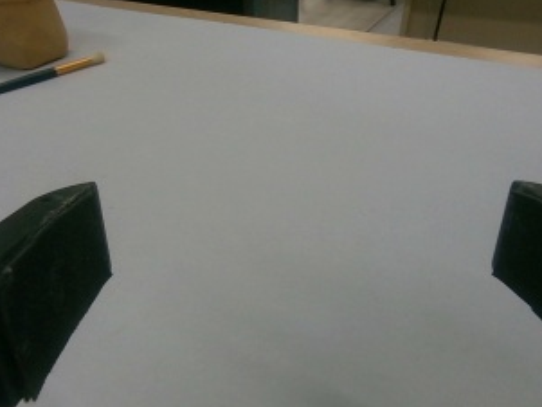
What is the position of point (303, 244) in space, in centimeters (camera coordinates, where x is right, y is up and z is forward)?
(1.6, -2.0, 19.1)

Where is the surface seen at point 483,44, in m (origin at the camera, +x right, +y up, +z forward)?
(0.742, 0.556, 1.357)

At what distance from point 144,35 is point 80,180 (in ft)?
0.902

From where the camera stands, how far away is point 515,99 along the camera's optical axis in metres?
0.300

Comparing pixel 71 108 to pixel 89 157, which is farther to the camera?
pixel 71 108

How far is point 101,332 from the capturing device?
158mm

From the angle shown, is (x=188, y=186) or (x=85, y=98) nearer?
(x=188, y=186)

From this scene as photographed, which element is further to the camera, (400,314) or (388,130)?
(388,130)

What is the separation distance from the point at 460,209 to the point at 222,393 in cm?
15.0

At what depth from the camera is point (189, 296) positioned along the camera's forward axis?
170 mm

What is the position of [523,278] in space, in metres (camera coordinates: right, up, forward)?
(0.054, -0.016, 0.083)

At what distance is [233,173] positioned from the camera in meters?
0.237

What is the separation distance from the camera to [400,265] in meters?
0.178

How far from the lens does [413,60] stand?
365 millimetres

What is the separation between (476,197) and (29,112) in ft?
1.062

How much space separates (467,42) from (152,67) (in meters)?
1.365

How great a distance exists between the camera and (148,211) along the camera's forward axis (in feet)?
0.702

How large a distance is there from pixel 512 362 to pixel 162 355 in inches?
5.12

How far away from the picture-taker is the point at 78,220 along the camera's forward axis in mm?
77

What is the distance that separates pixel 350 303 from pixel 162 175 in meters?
0.137

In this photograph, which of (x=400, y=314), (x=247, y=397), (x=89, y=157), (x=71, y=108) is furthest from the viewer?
(x=71, y=108)

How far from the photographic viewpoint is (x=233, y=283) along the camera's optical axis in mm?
174

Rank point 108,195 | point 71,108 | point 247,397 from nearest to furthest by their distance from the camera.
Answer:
point 247,397 → point 108,195 → point 71,108
